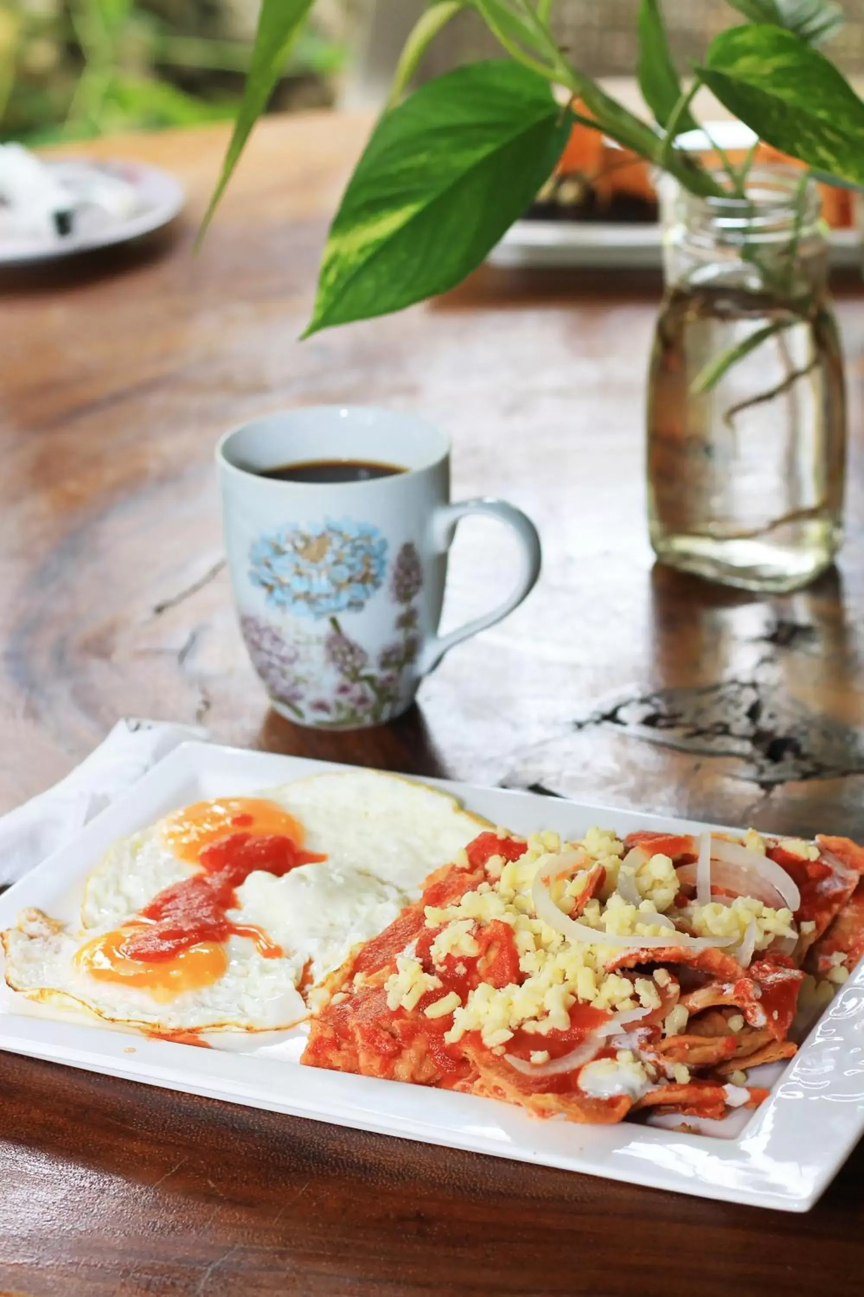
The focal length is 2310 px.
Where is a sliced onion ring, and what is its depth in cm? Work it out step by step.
Position in the image: (596, 934)
Endpoints: (531, 890), (731, 944)
Apparent span = √((731 - 531)² + (944 - 890)²) = 207 px
True span ≈ 5.5 cm
Distance from the camera = focal length × true span / apparent span = 2310 × 5.5 / 207 = 61.4 cm
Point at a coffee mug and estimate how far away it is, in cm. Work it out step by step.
Position in the image: (349, 559)
Endpoints: (334, 406), (365, 725)
Apparent span = √((365 - 334)² + (725 - 406)²) = 321 px
True span ≈ 10.7 cm
Distance from the camera = focal length × true span / apparent span = 2310 × 10.7 / 321 = 77.0 cm
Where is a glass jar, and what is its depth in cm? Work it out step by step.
Position in the image: (749, 388)
Endpoints: (745, 586), (756, 170)
Apparent span = √((756 - 745)² + (586 - 170)²) = 416 px
True span ≈ 15.0 cm
Distance from the camera = focal length × true span / apparent span = 2310 × 15.0 / 416 = 83.3 cm
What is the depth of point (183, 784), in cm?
72.2
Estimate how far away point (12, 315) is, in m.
1.179
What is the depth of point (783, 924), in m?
0.620
